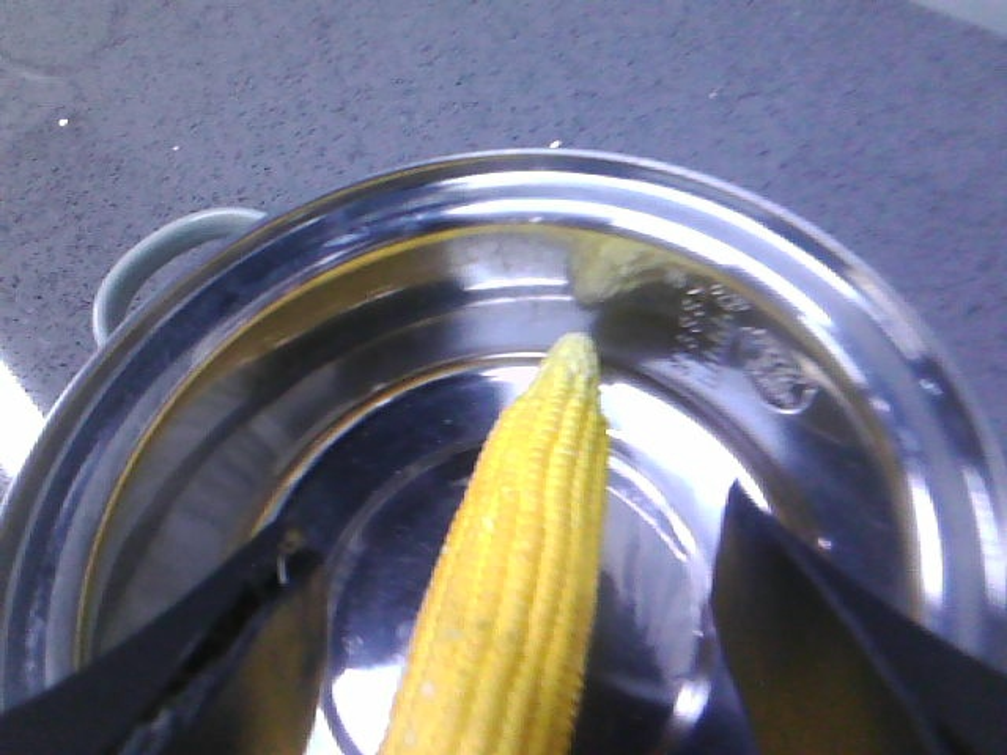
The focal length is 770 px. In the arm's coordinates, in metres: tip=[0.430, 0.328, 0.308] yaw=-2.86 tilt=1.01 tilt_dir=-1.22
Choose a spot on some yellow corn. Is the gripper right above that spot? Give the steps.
Yellow corn: pixel (529, 549)
Spot straight below the gripper: (559, 719)
Gap right in the picture: about -0.005 m
Gap up in the picture: about 0.041 m
Picture right, in the arm's axes = (cos(yaw), sin(yaw)) = (cos(-2.86), sin(-2.86)) = (-0.961, -0.278)
Picture up, in the arm's axes = (-sin(yaw), cos(yaw)) = (0.278, -0.961)
Move = gap right * picture right + gap up * picture up = -0.005 * (-0.961, -0.278) + 0.041 * (0.278, -0.961) = (0.016, -0.038) m
New position = tip + move = (0.430, 0.328) + (0.016, -0.038) = (0.446, 0.290) m
Length of the move = sqrt(0.016^2 + (-0.038)^2) = 0.041 m
Lined up (within 0.02 m)? 0.041 >= 0.02, so no
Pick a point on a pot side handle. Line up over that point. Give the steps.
Pot side handle: pixel (156, 261)
Spot straight below the gripper: (559, 719)
Gap right in the picture: about -0.126 m
Gap up in the picture: about 0.138 m
Picture right, in the arm's axes = (cos(yaw), sin(yaw)) = (cos(-2.86), sin(-2.86)) = (-0.961, -0.278)
Picture up, in the arm's axes = (-sin(yaw), cos(yaw)) = (0.278, -0.961)
Move = gap right * picture right + gap up * picture up = -0.126 * (-0.961, -0.278) + 0.138 * (0.278, -0.961) = (0.159, -0.098) m
New position = tip + move = (0.430, 0.328) + (0.159, -0.098) = (0.589, 0.230) m
Length of the move = sqrt(0.159^2 + (-0.098)^2) = 0.187 m
Lined up already (within 0.02 m)? 0.187 >= 0.02, so no
